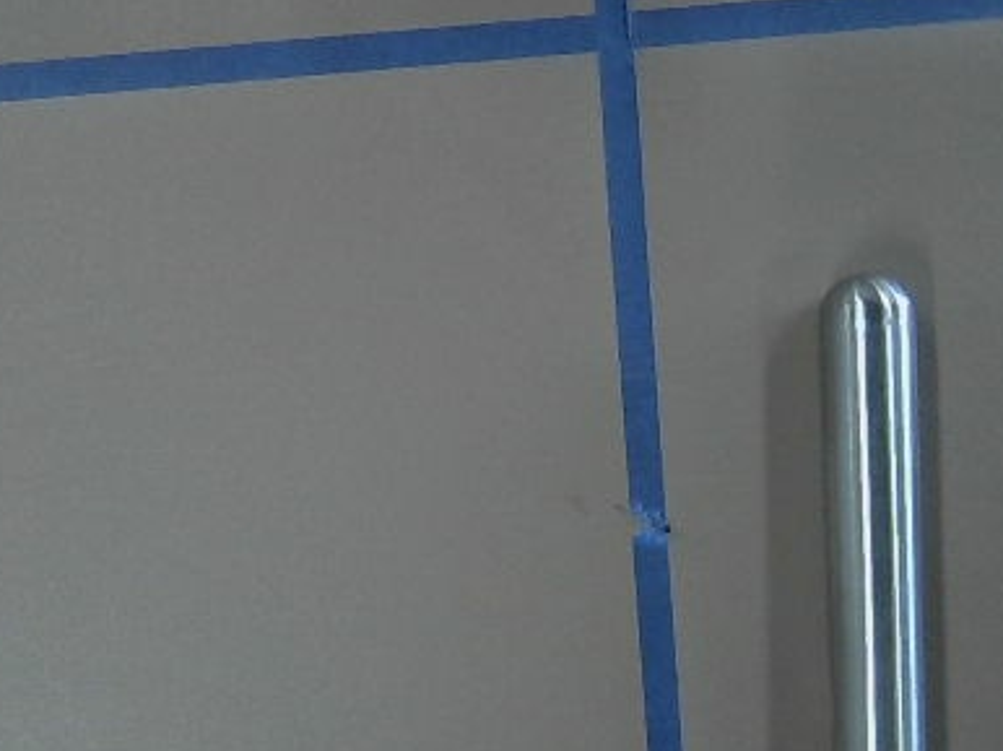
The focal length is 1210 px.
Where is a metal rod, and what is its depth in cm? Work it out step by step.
Position in the image: (871, 497)
Edges: (833, 601), (922, 599)
Span in pixels = sqrt((922 - 833)**2 + (601 - 599)**2) = 89 px
Actual span ~ 2.3 cm
Distance from the camera = focal length * actual span / span in pixels = 1210 * 2.3 / 89 = 31.3 cm
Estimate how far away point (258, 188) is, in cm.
32.8
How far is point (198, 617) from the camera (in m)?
0.340
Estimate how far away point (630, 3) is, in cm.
32.4
